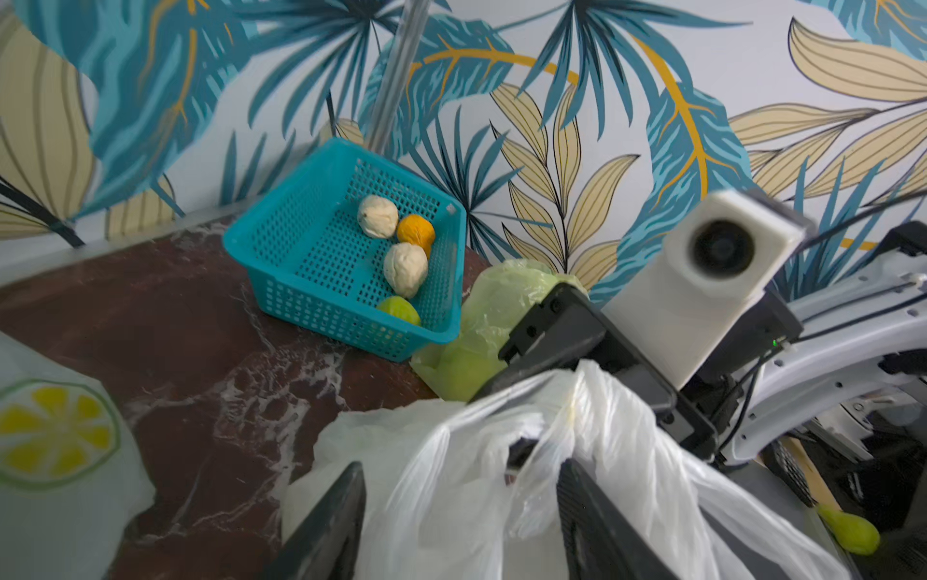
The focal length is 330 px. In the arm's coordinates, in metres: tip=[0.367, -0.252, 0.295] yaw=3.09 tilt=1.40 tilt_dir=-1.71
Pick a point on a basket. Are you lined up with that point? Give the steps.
Basket: pixel (320, 314)
Spot straight below the gripper: (452, 482)
Gap right in the picture ≈ -0.077 m
Gap up in the picture ≈ 0.238 m
Picture right, in the arm's axes = (cos(yaw), sin(yaw)) = (cos(3.09), sin(3.09)) = (-0.999, 0.052)
Picture up, in the arm's axes = (-sin(yaw), cos(yaw)) = (-0.052, -0.999)
Move = gap right × picture right + gap up × picture up = -0.077 × (-0.999, 0.052) + 0.238 × (-0.052, -0.999) = (0.065, -0.242) m
Target = tip + move = (0.367, -0.252) + (0.065, -0.242) = (0.432, -0.494) m
Distance to move = √(0.065² + (-0.242)²) = 0.251 m
Lined up (within 0.02 m)? 0.251 ≥ 0.02, so no
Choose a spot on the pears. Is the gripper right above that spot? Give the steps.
Pears: pixel (406, 268)
Spot straight below the gripper: (452, 482)
Gap right in the picture ≈ 0.007 m, ignoring height (the point only appears left of the landing spot because of the viewpoint)
Gap up in the picture ≈ 0.372 m
Picture right, in the arm's axes = (cos(yaw), sin(yaw)) = (cos(3.09), sin(3.09)) = (-0.999, 0.052)
Picture up, in the arm's axes = (-sin(yaw), cos(yaw)) = (-0.052, -0.999)
Move = gap right × picture right + gap up × picture up = 0.007 × (-0.999, 0.052) + 0.372 × (-0.052, -0.999) = (-0.026, -0.371) m
Target = tip + move = (0.367, -0.252) + (-0.026, -0.371) = (0.341, -0.623) m
Distance to move = √((-0.026)² + (-0.371)²) = 0.372 m
Lined up (within 0.02 m)? 0.372 ≥ 0.02, so no
